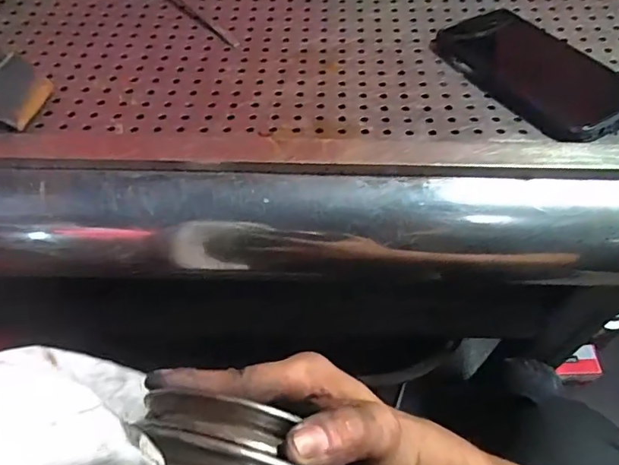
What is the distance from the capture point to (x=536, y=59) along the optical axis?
0.40 m

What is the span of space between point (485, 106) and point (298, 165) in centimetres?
15.7

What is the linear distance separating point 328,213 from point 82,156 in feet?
0.56

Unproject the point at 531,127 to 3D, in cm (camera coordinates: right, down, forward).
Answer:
(16.2, -7.7, 35.7)

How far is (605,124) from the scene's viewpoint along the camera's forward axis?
339 millimetres

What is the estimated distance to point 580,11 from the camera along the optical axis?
1.498ft

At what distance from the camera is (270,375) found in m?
0.27

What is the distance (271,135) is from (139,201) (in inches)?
3.90

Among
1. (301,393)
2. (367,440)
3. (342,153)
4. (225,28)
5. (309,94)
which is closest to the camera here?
(367,440)

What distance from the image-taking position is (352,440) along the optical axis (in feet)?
0.71

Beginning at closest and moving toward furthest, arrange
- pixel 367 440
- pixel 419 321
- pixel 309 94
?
pixel 367 440, pixel 309 94, pixel 419 321

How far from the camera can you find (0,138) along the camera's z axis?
1.184 feet

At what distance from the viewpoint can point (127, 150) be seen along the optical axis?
14.04 inches

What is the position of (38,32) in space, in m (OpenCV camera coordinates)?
(-0.233, -0.172, 0.462)

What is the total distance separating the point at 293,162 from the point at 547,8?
1.032ft

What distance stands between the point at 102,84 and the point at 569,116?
354 mm

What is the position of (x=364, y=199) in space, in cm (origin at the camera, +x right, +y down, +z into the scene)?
(3.7, -2.2, 33.4)

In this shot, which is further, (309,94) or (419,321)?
(419,321)

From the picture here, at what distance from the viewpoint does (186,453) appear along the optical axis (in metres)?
0.22

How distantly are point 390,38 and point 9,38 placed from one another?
1.074ft

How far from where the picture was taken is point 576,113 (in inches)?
13.75

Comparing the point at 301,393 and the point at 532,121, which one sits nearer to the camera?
the point at 301,393

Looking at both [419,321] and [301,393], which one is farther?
[419,321]
